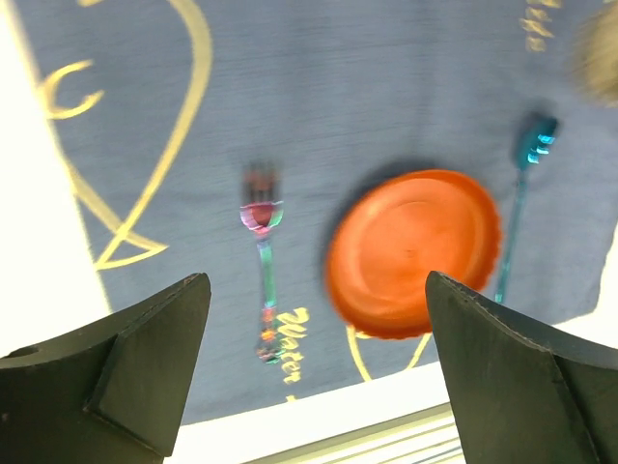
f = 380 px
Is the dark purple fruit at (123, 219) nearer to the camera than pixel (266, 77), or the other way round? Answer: No dark purple fruit in view, so I can't say.
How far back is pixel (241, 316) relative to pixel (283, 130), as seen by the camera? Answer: Along the viewing axis, pixel (241, 316) lies beyond pixel (283, 130) by 2.0 in.
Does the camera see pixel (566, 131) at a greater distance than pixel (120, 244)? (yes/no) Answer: yes
